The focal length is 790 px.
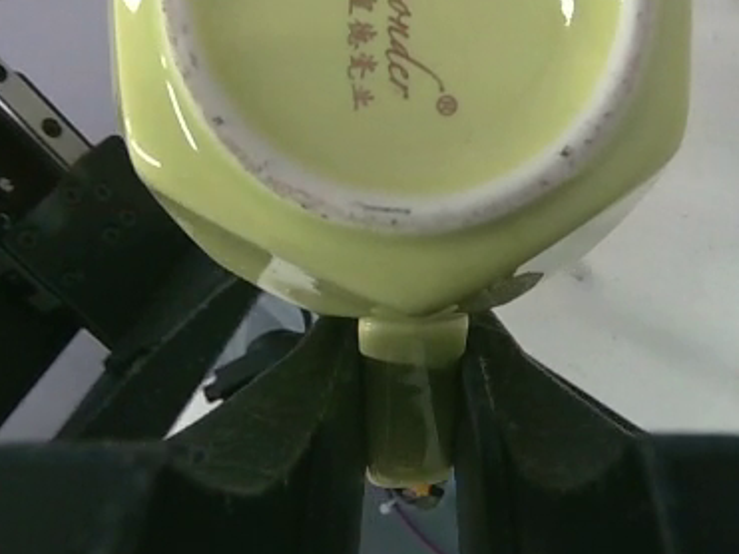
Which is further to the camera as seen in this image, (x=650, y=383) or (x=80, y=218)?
(x=650, y=383)

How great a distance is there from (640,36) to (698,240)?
331 millimetres

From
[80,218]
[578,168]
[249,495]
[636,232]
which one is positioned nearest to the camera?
[249,495]

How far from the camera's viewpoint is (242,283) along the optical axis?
19.0 cm

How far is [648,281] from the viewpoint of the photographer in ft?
1.360

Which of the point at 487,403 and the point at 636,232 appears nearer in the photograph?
the point at 487,403

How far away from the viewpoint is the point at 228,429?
0.083 meters

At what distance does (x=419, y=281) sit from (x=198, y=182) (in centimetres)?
2.9

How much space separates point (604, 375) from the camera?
449 millimetres

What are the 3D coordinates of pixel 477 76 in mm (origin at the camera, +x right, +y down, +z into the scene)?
(13, -24, 91)

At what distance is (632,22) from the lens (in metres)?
0.086

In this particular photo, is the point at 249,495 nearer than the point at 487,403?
Yes

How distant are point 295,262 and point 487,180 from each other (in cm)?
2.5

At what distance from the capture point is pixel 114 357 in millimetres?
196

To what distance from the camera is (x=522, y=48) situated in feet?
0.296

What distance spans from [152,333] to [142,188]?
0.051 m

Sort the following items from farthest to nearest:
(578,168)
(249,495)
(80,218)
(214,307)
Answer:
(80,218)
(214,307)
(578,168)
(249,495)

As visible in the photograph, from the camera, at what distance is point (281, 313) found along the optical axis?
21.00 inches

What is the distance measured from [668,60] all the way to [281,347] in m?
0.432

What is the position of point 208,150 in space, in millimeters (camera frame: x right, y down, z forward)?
(-19, -15, 92)

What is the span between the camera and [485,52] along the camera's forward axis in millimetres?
90

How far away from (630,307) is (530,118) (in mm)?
361

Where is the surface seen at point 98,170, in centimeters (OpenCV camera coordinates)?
(-7.4, -3.0, 21.9)
